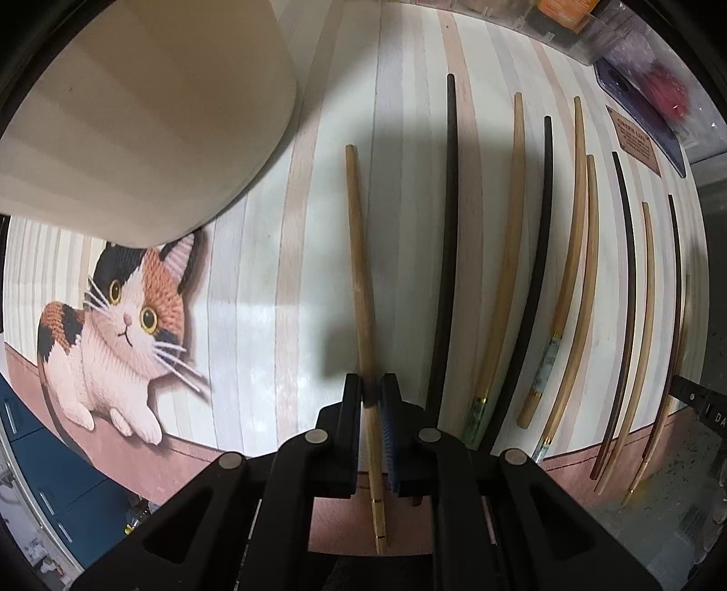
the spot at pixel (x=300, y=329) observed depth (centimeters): 13.8
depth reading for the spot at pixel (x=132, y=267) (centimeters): 13.3
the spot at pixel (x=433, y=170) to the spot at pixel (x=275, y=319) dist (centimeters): 11.5
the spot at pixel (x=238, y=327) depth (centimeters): 13.7
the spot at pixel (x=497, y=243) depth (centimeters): 13.6
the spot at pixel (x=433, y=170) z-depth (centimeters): 13.5
